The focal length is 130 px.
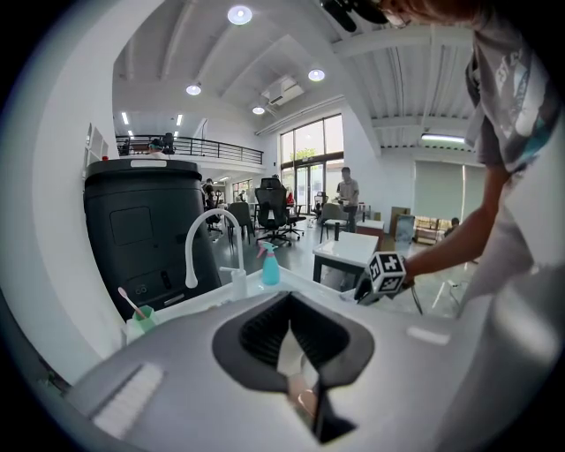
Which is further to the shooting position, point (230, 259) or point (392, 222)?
point (392, 222)

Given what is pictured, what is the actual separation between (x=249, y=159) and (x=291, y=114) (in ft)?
9.47

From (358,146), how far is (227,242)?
495.9 centimetres

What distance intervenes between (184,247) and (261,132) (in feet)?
23.72

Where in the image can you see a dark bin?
(142, 230)

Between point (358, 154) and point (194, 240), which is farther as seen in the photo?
point (358, 154)

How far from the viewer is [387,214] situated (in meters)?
3.73

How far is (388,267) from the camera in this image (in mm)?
249

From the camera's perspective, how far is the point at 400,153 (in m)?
3.09

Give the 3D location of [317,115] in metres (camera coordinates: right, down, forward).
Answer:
(1.257, -4.347, 4.313)

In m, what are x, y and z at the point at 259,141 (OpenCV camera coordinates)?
(-1.391, -4.350, 6.225)

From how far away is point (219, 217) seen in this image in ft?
10.51

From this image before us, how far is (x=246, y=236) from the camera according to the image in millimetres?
2892

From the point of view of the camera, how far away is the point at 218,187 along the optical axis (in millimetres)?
5738

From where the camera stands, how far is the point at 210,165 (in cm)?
479.2

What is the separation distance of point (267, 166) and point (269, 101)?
3051 millimetres

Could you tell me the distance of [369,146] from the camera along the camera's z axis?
3.61 metres

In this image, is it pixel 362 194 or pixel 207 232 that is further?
pixel 362 194
